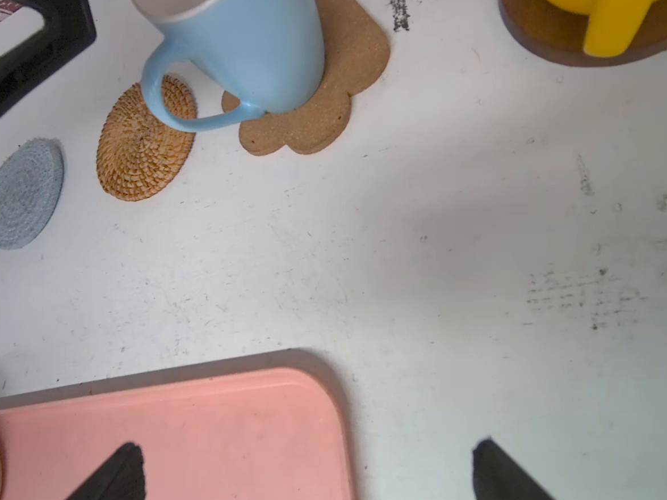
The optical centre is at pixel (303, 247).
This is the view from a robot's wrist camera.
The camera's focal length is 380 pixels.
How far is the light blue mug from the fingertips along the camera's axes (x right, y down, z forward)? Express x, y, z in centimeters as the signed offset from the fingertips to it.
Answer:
(-2.9, -14.7, 10.0)
